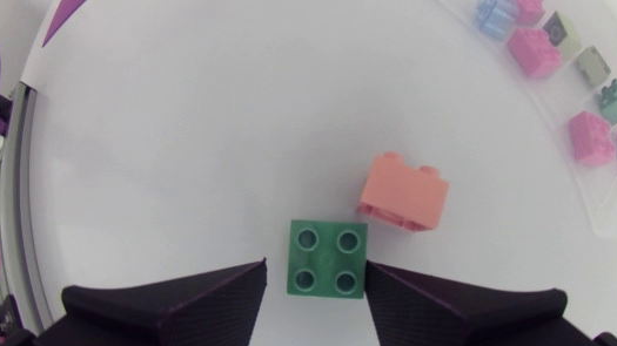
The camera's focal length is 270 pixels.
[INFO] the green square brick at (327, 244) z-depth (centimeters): 10.4
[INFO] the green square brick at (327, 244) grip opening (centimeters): 3.0
